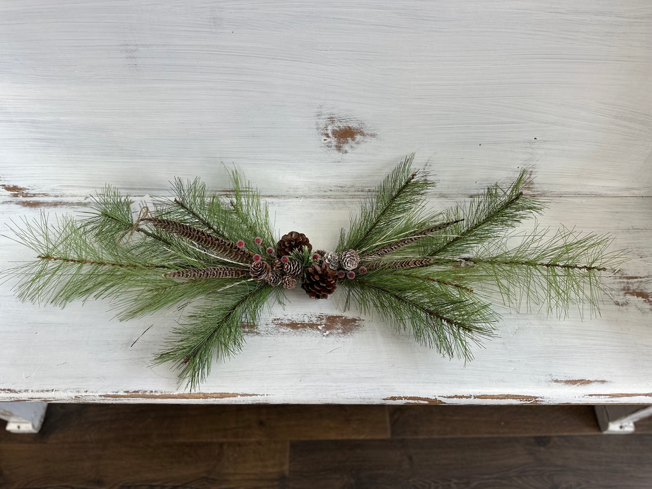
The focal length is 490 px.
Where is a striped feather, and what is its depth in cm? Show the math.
Location: (203, 239)
Edge pixels: (148, 217), (252, 259)
Apparent size = sqrt((252 - 148)**2 + (259 - 217)**2) = 112 px
Actual size ~ 13.7 cm
Depth = focal length * actual size / apparent size = 490 * 13.7 / 112 = 59.9 cm
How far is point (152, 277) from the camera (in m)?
0.634
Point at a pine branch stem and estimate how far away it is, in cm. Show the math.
Location: (534, 264)
Edge pixels: (458, 260), (606, 268)
Apparent size = sqrt((606 - 458)**2 + (268 - 260)**2) = 148 px
Actual size ~ 19.5 cm
Depth = focal length * actual size / apparent size = 490 * 19.5 / 148 = 64.6 cm
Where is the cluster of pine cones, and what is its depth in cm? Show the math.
Location: (307, 275)
Edge pixels: (252, 265), (365, 271)
Apparent size = sqrt((365 - 252)**2 + (271 - 265)**2) = 113 px
Actual size ~ 15.0 cm
Depth = focal length * actual size / apparent size = 490 * 15.0 / 113 = 65.0 cm
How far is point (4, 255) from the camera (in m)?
0.702
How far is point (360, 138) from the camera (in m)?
0.682
